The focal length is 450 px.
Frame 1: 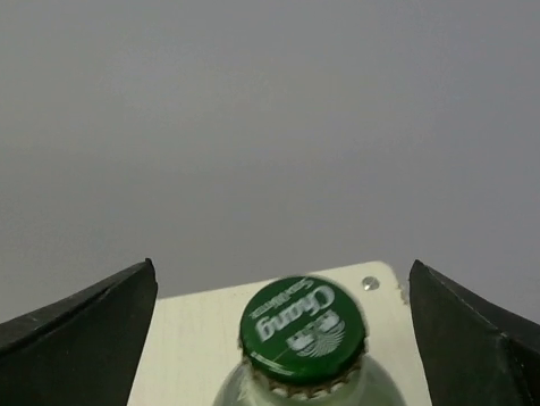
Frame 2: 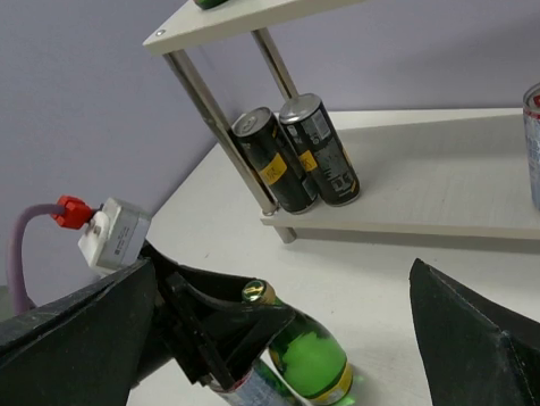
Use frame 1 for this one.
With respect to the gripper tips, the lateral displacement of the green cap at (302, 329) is 0.007m to the right.
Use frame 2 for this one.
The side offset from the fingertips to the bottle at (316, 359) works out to 0.024m to the right.
